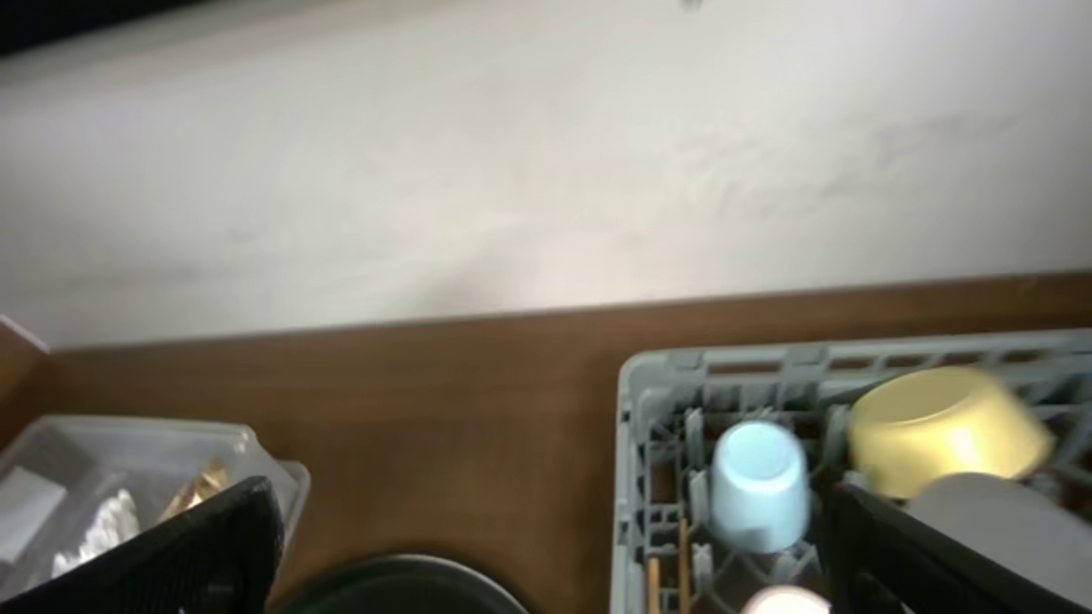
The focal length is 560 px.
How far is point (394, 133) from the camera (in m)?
0.53
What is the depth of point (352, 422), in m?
0.65
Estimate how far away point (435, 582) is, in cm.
48.5
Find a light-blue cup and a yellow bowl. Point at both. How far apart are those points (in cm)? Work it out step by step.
Light-blue cup: at (760, 463), depth ≈ 38.1 cm
Yellow bowl: at (942, 423), depth ≈ 36.4 cm
Difference across the image ≈ 11.9 cm
Depth difference = 38.1 − 36.4 = 1.7 cm
Straight-line distance = √(difference across the image² + depth difference²) = √(11.9² + 1.7²) = 12.0 cm
